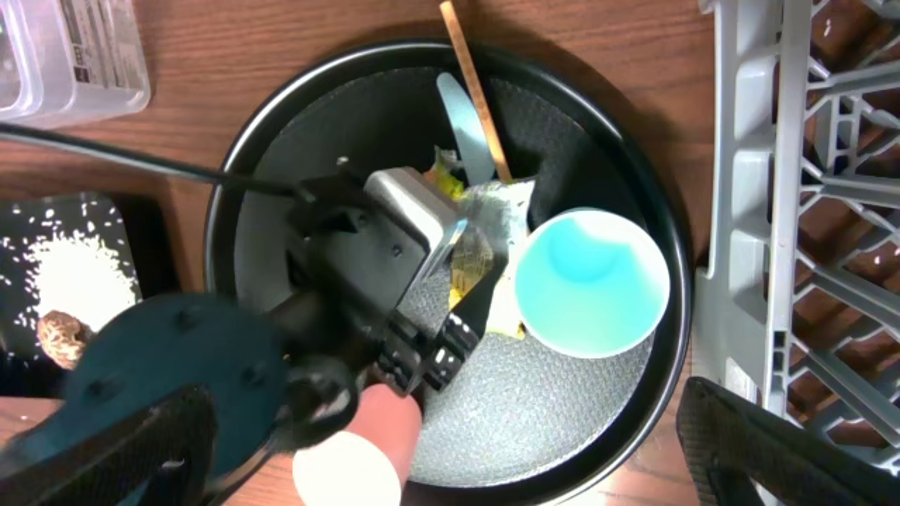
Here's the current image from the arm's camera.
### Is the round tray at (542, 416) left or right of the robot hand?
right

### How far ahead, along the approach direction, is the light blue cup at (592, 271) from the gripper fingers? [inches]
7.6 inches

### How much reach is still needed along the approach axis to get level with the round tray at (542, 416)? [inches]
7.4 inches

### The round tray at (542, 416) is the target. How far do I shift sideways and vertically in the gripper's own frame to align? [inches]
2.8 inches right, then 7.2 inches down

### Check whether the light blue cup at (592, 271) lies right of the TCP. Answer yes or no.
yes

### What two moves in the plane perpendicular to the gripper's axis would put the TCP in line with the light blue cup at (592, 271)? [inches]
3.7 inches right, then 2.6 inches down

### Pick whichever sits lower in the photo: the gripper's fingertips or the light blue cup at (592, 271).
the gripper's fingertips

